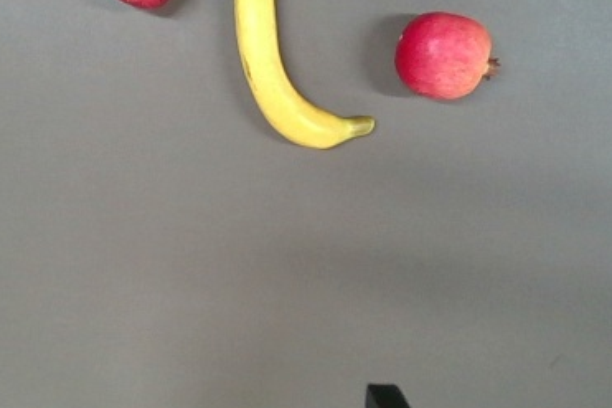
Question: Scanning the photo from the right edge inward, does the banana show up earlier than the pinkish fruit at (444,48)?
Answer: no

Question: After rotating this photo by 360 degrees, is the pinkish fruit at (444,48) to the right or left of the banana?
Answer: right

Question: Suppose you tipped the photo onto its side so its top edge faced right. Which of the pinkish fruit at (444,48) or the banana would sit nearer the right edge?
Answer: the pinkish fruit

